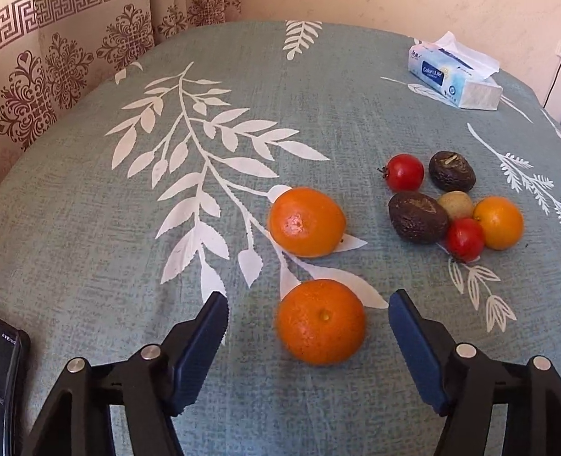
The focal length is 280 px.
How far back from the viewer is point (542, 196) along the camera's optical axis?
0.628 feet

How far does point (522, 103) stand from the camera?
0.33 m

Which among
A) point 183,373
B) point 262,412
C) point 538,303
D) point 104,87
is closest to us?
point 183,373

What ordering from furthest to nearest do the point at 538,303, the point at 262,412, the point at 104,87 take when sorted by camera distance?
the point at 104,87, the point at 538,303, the point at 262,412

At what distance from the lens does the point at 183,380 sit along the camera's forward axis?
0.227ft

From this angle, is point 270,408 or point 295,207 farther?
point 295,207

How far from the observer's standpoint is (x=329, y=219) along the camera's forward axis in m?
0.14

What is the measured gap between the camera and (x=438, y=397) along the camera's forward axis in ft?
0.19

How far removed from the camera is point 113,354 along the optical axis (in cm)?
11.6

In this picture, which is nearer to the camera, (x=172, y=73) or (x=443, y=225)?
(x=443, y=225)

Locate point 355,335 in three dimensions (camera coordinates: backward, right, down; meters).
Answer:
(-0.106, 0.030, 0.044)

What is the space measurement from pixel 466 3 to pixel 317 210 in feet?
4.03

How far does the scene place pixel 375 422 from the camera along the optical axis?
0.10m

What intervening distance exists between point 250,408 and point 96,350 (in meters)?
0.09

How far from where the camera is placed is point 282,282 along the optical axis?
148 mm

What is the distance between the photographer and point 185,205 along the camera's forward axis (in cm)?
18.0

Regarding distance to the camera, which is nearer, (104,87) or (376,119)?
(376,119)

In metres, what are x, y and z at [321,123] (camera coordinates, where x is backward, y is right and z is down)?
(-0.241, 0.035, -0.095)

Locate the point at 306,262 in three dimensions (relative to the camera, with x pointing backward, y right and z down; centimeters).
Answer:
(-15.7, 1.5, 1.9)

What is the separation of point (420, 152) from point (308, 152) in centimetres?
10.2

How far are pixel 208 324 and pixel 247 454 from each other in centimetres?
6.3

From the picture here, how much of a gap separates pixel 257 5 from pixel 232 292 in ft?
3.65

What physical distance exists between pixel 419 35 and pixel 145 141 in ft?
3.67
